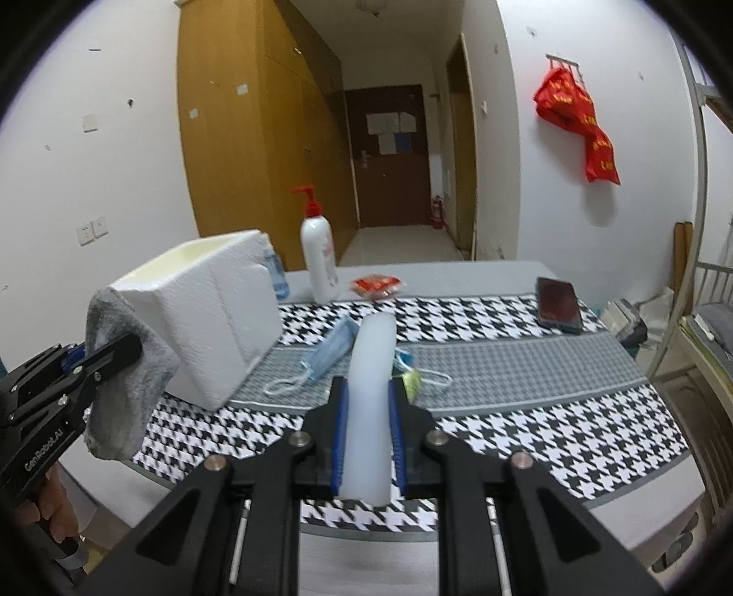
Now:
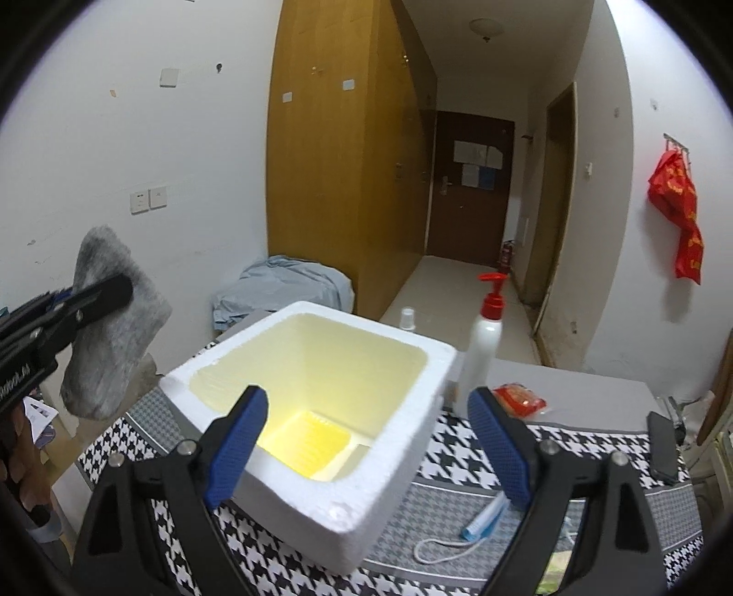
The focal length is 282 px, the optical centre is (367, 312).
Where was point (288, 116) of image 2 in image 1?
[197, 130]
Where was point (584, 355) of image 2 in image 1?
hidden
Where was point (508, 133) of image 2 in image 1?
[416, 96]
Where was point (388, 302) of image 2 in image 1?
hidden
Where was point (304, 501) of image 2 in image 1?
[145, 287]
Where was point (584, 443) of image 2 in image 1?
[446, 305]
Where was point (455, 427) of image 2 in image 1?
[315, 311]
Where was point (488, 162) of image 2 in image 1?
[402, 127]
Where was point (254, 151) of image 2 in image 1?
[173, 168]
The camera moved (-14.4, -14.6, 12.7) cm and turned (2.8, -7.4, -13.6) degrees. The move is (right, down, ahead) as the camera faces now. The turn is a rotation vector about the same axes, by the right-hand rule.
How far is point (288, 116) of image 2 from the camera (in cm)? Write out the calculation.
Same point in image 1: (197, 130)
Lens distortion: too large to triangulate
Depth by eye ≈ 119.3 cm
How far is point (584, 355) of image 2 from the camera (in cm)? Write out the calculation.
Same point in image 1: hidden, so can't triangulate
Depth by eye ≈ 110.1 cm
